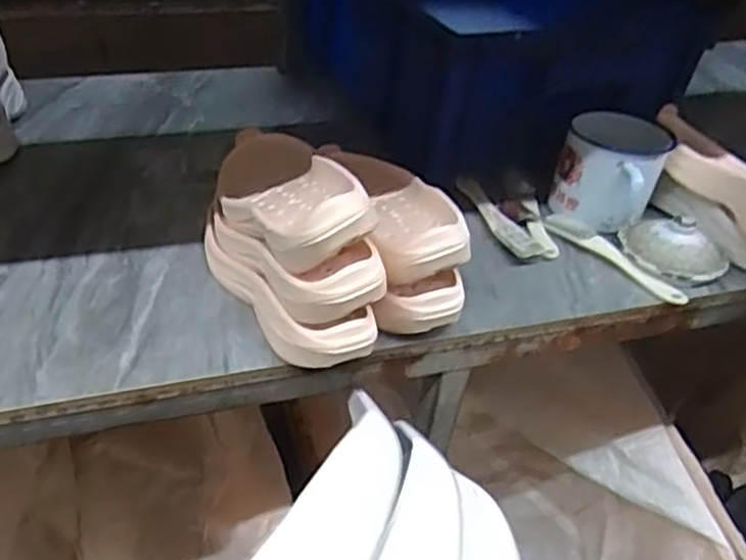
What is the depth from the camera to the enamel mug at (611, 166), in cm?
75.1
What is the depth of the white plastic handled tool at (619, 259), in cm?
71.9
